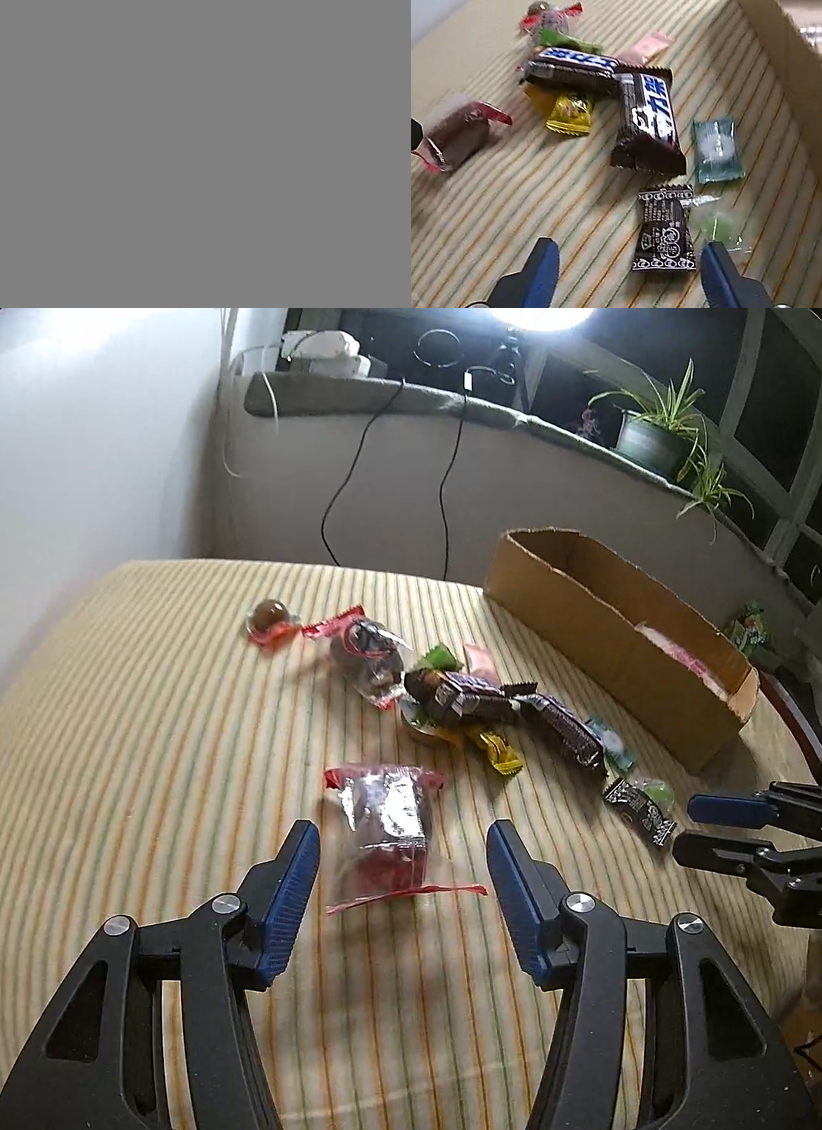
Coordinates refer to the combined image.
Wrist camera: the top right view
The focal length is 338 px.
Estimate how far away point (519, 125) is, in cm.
22.7
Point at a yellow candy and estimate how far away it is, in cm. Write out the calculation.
Position in the image: (570, 111)
Edge pixels: (550, 112), (591, 118)
Size in pixels = sqrt((591 - 550)^2 + (118 - 112)^2) = 41 px
Real size ≈ 2.7 cm
Distance from the camera = focal length * real size / size in pixels = 338 * 2.7 / 41 = 22.3 cm
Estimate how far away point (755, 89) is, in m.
0.203
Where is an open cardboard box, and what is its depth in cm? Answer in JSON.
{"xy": [799, 52], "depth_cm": 14.4}
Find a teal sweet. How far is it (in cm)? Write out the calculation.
Position in the image: (716, 149)
Edge pixels: (694, 154), (736, 147)
Size in pixels = sqrt((736 - 694)^2 + (154 - 147)^2) = 43 px
Real size ≈ 2.3 cm
Distance from the camera = focal length * real size / size in pixels = 338 * 2.3 / 43 = 18.1 cm
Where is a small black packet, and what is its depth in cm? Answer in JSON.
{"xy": [663, 226], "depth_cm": 15.4}
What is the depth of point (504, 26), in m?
0.327
